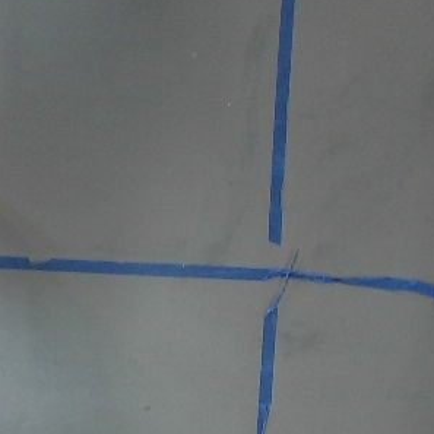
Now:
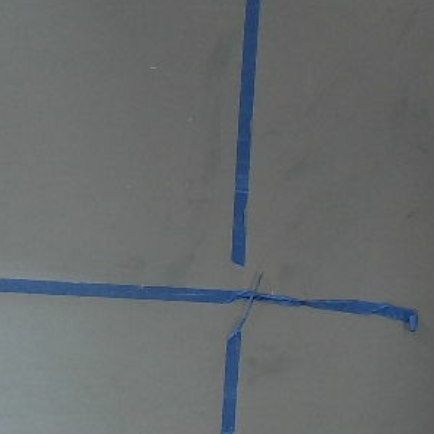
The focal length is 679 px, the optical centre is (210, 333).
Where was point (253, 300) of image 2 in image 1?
[289, 277]
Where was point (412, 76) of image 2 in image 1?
out of view
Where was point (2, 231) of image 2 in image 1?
[52, 214]
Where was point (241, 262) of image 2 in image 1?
[278, 241]
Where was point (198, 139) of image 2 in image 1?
[236, 125]
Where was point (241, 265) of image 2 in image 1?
[278, 244]
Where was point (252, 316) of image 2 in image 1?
[288, 293]
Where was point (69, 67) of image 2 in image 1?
[114, 58]
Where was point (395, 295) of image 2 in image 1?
[425, 272]
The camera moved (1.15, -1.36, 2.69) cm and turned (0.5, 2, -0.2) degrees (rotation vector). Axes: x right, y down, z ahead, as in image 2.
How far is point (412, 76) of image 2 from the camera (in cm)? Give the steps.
In image 1: out of view, so can't triangulate
Depth ≈ 48.3 cm
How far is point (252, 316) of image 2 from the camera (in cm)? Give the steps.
In image 1: (288, 293)
Lens distortion: small
With the camera's turn undone = (288, 293) rotated by (-0.5, -2, 0.2) degrees = (264, 299)
Shift in y = 299 - 316 = -17 px
Pixels from centre = 299 - 333 = -34 px
Depth = (focal length · move down - pixels from centre · move ahead) / shift = (679 · (-1.36) - (-34) · 2.69) / (-17) = (-923.44 - (-91.46)) / (-17) = -831.98 / (-17) = 48.9 cm
